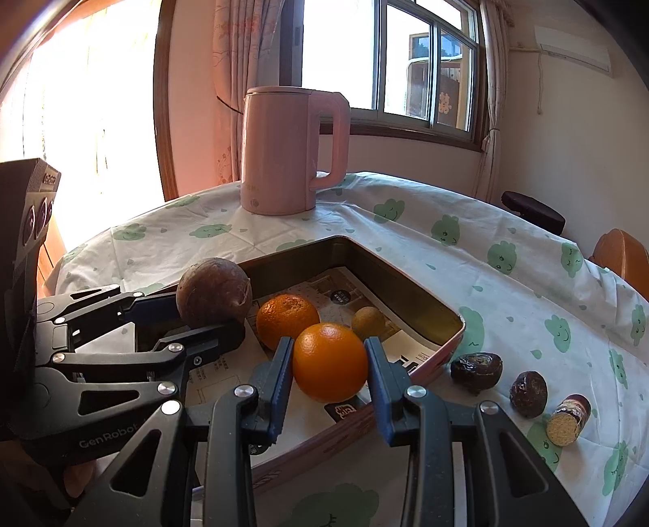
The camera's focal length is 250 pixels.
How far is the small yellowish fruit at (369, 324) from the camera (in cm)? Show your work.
Real span: about 2.6 cm
Opposite edges: (357, 310), (379, 335)
Span in the image = sqrt((379 - 357)^2 + (335 - 310)^2) = 33 px
Depth = focal length * real span / span in the image = 250 * 2.6 / 33 = 19.7 cm
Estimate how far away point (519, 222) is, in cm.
28.6
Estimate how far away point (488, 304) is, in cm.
22.6
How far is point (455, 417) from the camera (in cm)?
6.5
